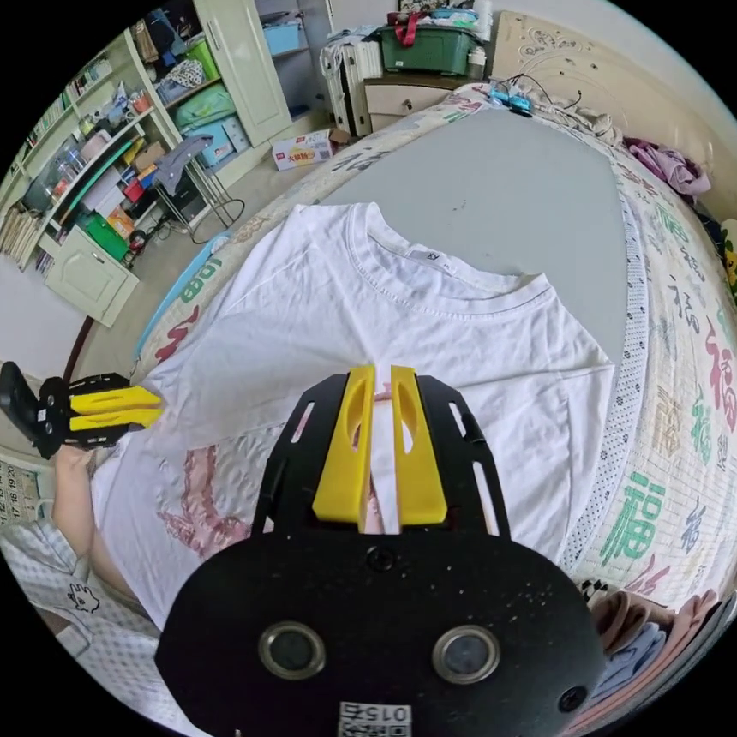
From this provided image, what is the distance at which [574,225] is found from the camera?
1.223 feet

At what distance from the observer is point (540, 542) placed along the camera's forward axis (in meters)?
0.216

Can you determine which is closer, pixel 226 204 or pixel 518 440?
pixel 518 440

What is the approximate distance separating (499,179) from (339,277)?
1.620 ft

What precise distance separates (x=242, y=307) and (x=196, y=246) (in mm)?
2074

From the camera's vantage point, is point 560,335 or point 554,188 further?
point 554,188

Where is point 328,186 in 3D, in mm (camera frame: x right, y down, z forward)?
(-109, -481, 533)

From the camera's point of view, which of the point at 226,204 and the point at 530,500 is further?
the point at 226,204

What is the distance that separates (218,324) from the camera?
38.8cm

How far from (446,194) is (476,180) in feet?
0.395

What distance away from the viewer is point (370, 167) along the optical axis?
499 mm

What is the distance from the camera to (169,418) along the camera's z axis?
13.53 inches

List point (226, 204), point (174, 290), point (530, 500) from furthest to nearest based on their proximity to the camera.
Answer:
point (226, 204)
point (174, 290)
point (530, 500)

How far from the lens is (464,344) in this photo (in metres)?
0.315

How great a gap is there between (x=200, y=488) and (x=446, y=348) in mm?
428

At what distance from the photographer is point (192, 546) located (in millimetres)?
263

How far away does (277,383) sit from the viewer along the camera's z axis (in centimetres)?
33.5

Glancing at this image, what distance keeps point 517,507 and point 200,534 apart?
0.459 metres

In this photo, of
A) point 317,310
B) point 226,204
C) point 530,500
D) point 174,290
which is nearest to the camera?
point 530,500

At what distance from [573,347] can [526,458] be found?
192 mm

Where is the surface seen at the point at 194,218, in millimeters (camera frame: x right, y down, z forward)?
(-1751, -1499, 1776)

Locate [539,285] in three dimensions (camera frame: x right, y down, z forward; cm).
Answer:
(27.3, -13.5, 31.7)

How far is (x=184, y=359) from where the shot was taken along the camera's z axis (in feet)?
1.238
